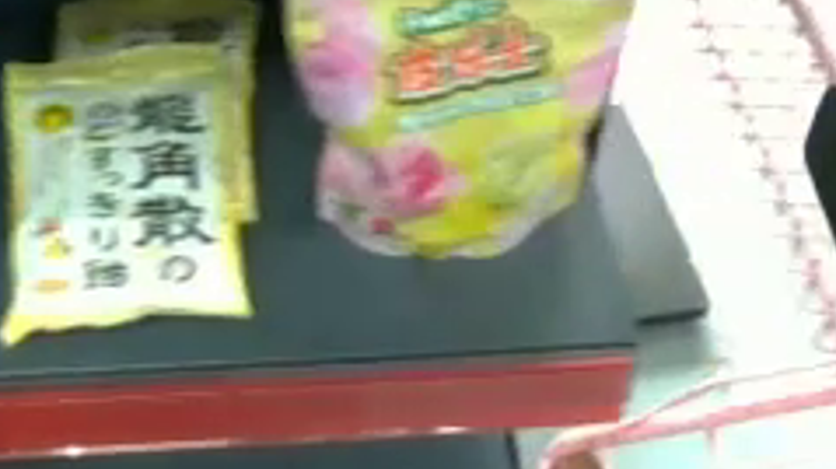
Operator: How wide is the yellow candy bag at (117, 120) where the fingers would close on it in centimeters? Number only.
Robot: 11.9
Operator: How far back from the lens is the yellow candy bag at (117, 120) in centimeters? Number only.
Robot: 68.5
